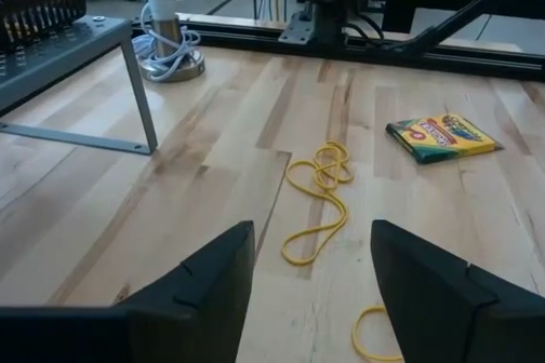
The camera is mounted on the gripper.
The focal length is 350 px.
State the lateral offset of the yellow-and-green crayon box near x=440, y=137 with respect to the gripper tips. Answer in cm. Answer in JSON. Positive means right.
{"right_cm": 16.5}
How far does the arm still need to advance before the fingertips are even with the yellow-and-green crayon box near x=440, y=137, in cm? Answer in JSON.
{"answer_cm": 28.7}
